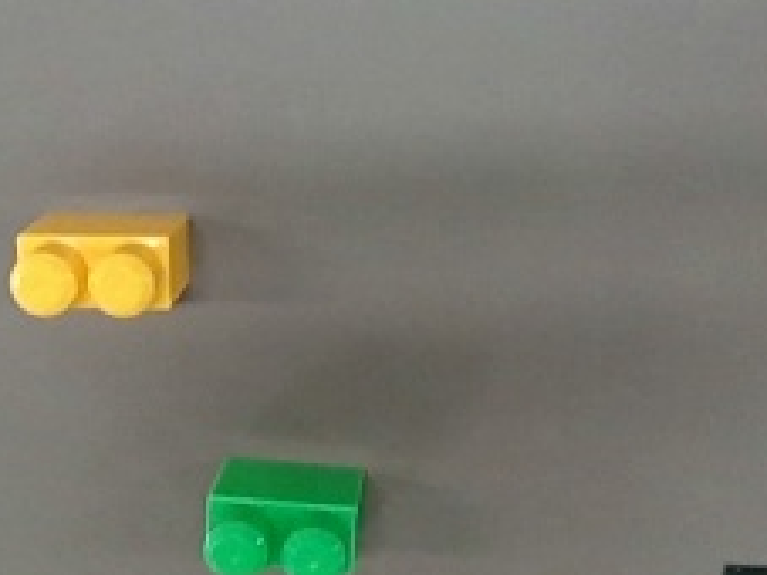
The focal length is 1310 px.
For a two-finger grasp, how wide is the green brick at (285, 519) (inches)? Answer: 2.5 in.
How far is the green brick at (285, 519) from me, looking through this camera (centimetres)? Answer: 53.8 cm.
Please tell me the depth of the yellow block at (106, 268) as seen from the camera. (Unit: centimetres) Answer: 51.4 cm.
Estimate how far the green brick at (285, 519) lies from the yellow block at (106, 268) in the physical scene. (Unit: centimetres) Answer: 12.8 cm.
